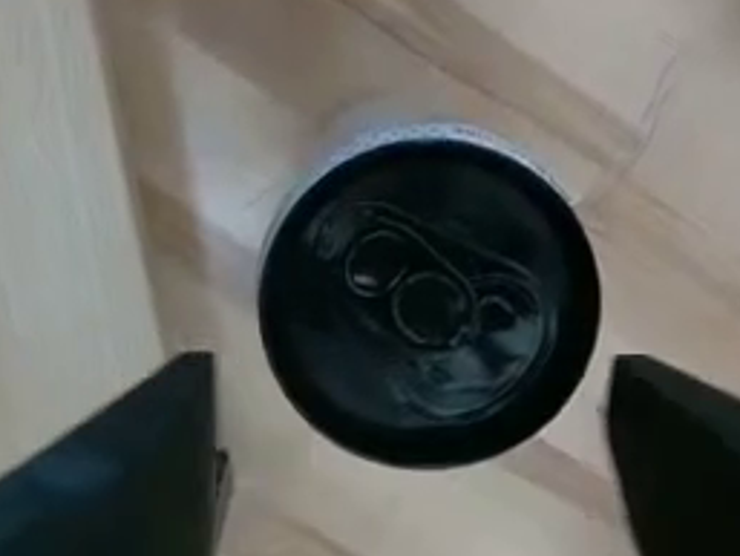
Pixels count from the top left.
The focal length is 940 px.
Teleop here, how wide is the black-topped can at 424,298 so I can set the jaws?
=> Approximately 5.4 cm
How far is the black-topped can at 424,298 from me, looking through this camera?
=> Approximately 15.1 cm
